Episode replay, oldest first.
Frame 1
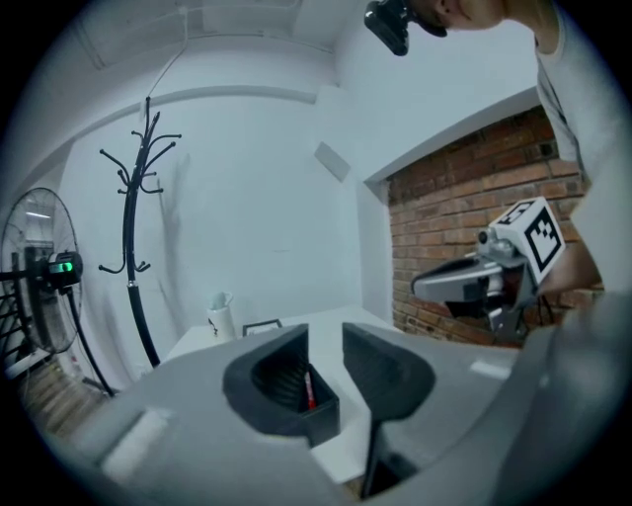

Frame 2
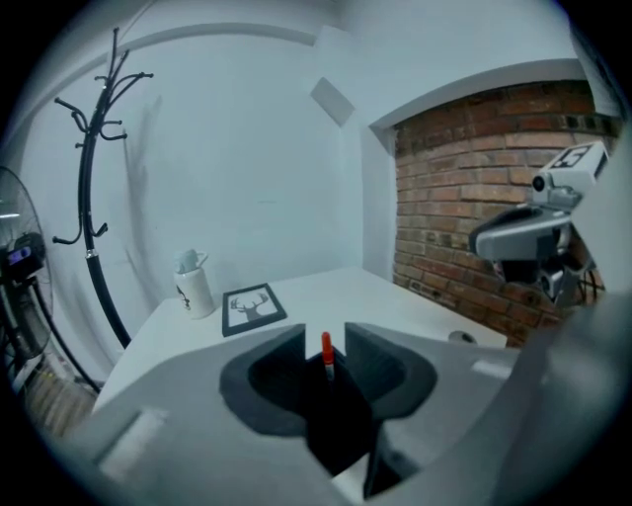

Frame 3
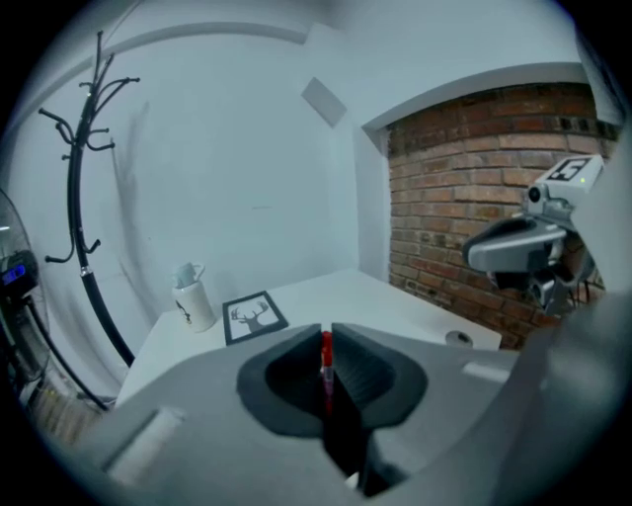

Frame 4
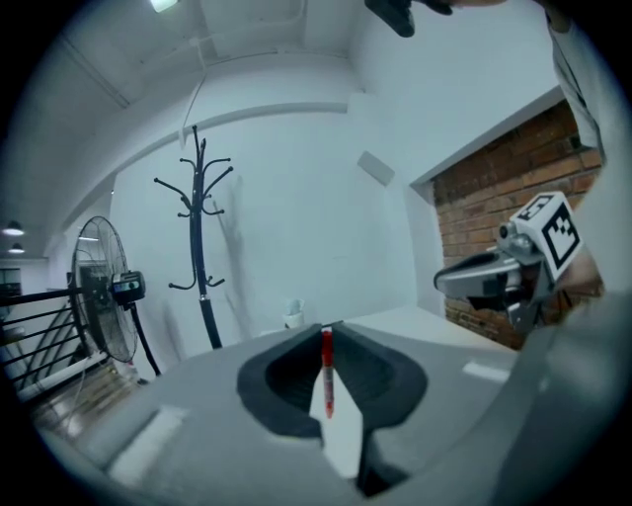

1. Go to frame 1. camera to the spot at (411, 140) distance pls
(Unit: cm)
approximately 41.9 cm
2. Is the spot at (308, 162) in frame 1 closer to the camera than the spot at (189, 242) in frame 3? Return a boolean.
false
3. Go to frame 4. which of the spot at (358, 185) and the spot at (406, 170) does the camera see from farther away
the spot at (358, 185)
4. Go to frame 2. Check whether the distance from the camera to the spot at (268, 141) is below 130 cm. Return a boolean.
true
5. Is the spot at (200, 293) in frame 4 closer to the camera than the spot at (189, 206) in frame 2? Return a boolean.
false
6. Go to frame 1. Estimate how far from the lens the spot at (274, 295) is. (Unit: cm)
approximately 71.8 cm
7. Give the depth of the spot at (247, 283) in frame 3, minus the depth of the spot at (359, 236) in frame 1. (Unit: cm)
-12.3 cm
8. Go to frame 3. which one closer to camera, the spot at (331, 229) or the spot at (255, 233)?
the spot at (255, 233)
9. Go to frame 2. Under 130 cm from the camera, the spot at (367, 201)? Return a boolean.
true
